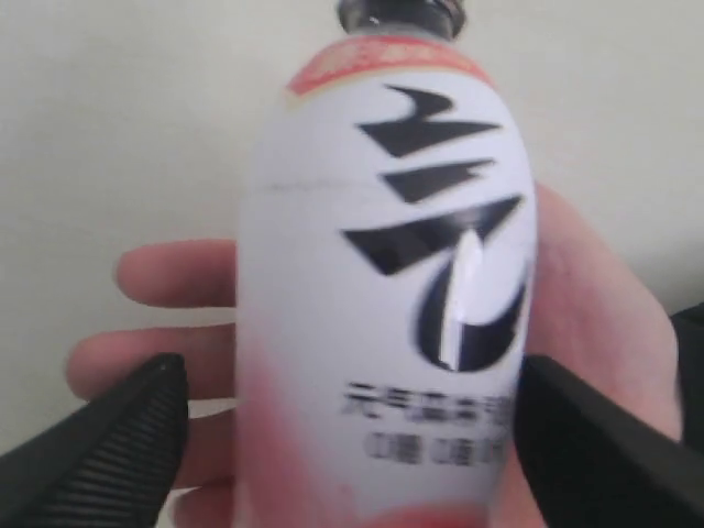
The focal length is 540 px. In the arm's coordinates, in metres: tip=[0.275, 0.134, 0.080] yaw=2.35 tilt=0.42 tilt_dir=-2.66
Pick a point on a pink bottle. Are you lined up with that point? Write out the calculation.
Pink bottle: at (386, 276)
Where the gripper would land: (357, 395)
Offset right in the picture ≈ 0.000 m
Offset up in the picture ≈ 0.027 m
Picture right, in the arm's axes = (cos(yaw), sin(yaw)) = (cos(2.35), sin(2.35)) = (-0.703, 0.711)
Picture up, in the arm's axes = (-sin(yaw), cos(yaw)) = (-0.711, -0.703)
Move = offset right * picture right + offset up * picture up = 0.000 * (-0.703, 0.711) + 0.027 * (-0.711, -0.703) = (-0.019, -0.019) m
Goal = tip + move = (0.275, 0.134) + (-0.019, -0.019) = (0.256, 0.115) m
Distance to move = sqrt((-0.019)^2 + (-0.019)^2) = 0.027 m
Lined up (within 0.02 m)? 0.027 >= 0.02, so no
